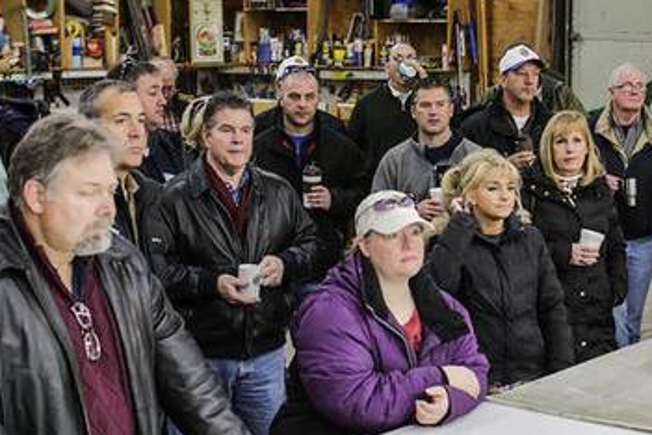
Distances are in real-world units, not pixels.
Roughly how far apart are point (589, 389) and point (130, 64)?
3011mm

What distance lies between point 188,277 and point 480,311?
1004 mm

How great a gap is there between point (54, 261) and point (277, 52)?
8751mm

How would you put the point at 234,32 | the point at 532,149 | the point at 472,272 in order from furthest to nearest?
the point at 234,32, the point at 532,149, the point at 472,272

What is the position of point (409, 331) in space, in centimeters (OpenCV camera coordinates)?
(23, 31, 375)

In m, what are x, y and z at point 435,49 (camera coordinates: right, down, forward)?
(0.88, -1.34, 11.07)

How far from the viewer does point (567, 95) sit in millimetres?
7246

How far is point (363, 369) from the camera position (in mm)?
3576

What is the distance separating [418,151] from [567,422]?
9.70ft

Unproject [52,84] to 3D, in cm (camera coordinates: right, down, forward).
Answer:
(-213, -104, 1105)

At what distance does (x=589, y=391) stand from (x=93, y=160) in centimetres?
167

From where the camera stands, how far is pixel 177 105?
11.5 m

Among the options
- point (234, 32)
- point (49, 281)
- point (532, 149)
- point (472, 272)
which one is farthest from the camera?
point (234, 32)

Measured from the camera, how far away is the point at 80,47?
1111cm

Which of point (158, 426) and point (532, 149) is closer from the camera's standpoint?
point (158, 426)

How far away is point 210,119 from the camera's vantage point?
4.93 m

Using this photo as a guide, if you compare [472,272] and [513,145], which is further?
[513,145]

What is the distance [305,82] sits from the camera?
249 inches

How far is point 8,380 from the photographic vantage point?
299 centimetres

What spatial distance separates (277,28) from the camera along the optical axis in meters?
12.1

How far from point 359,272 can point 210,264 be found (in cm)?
127

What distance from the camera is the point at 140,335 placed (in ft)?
10.4

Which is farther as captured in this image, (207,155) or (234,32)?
(234,32)
